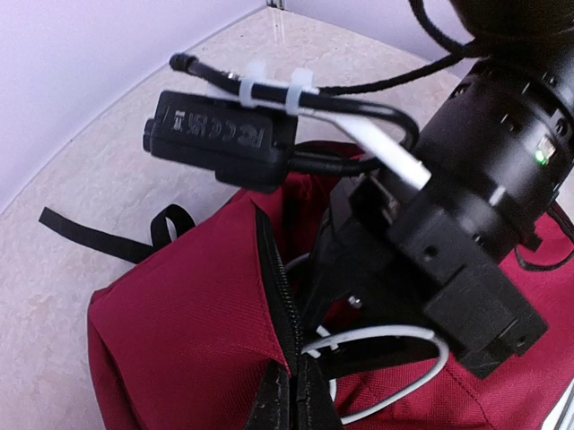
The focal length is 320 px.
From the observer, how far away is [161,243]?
295mm

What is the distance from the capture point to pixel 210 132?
0.097 meters

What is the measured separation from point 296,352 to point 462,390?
110 mm

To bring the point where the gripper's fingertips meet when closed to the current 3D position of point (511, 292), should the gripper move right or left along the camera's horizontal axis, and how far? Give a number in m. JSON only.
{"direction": "right", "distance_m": 0.056}

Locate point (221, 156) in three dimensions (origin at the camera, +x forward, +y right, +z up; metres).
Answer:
(0.100, -0.021, 0.019)

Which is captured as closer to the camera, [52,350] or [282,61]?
[52,350]

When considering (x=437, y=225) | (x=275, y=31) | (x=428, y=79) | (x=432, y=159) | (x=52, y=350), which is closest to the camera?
(x=437, y=225)

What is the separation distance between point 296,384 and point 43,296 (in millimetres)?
379

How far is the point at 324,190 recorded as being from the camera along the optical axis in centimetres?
19.0

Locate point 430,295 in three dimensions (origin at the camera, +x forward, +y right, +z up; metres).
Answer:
(0.081, 0.040, -0.022)

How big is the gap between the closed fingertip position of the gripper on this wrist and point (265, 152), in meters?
0.071

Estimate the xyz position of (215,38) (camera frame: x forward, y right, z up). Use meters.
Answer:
(0.532, -0.138, 0.338)

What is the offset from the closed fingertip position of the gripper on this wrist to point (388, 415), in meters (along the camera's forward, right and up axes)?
(0.040, 0.050, -0.051)

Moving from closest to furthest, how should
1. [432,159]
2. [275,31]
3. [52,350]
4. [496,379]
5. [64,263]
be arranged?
[432,159] → [496,379] → [52,350] → [64,263] → [275,31]

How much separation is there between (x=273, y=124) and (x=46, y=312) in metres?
0.377

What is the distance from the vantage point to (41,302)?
298mm

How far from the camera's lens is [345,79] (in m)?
0.437

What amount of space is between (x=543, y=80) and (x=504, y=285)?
6.9 centimetres

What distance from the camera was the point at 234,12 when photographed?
1.892ft

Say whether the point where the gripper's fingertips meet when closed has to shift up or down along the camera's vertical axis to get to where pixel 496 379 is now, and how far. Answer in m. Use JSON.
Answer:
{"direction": "down", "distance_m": 0.040}

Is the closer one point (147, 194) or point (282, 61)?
point (147, 194)

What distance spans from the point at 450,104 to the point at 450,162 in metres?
0.029

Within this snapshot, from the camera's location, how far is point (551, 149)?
7.6cm

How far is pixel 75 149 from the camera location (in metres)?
0.420

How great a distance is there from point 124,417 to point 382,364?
0.657 ft

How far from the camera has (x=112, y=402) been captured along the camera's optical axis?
7.37 inches

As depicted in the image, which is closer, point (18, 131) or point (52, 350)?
point (52, 350)
